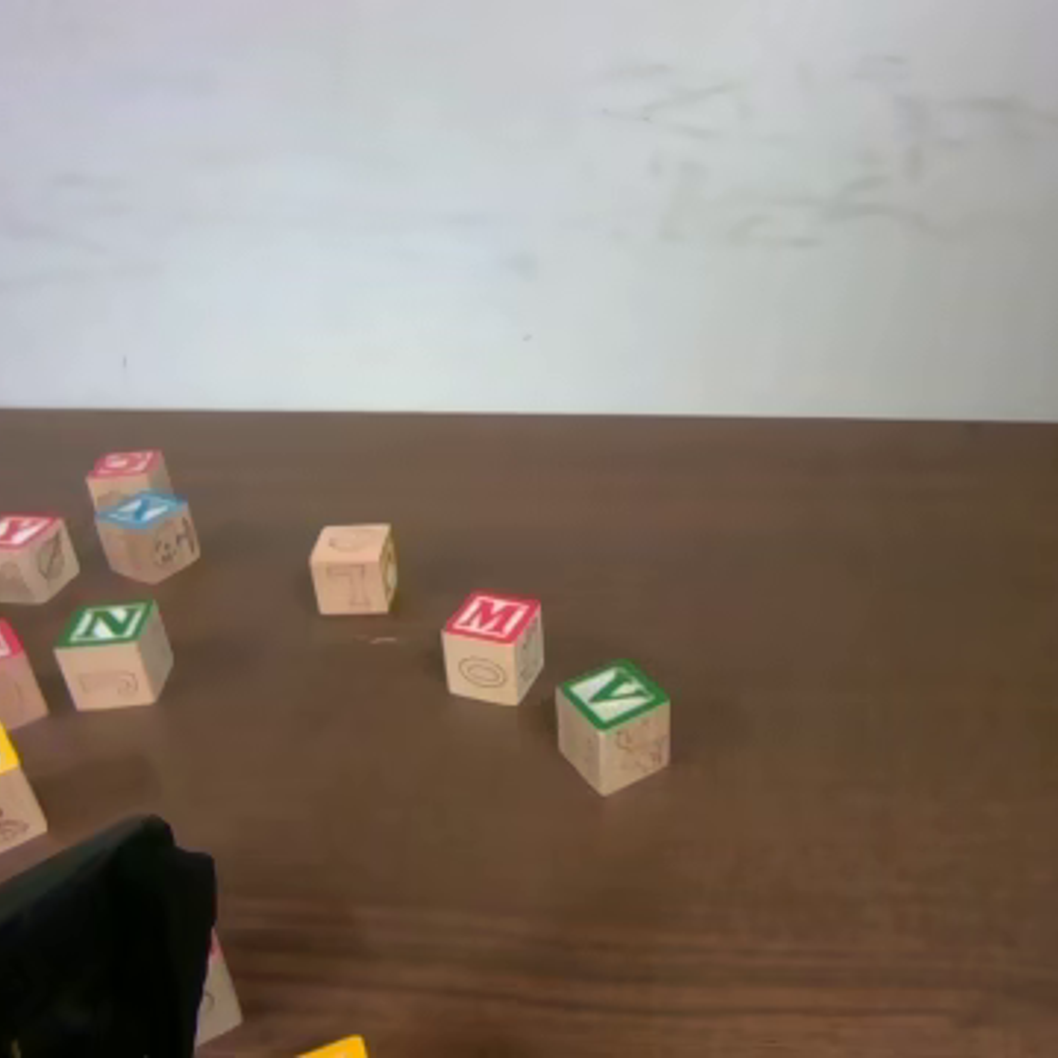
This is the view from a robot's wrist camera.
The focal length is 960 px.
The breadth of the plain cube @ x=354, y=553 is about 3.5 centimetres.
From where the picture was taken, the plain cube @ x=354, y=553 is about 41.6 centimetres away.
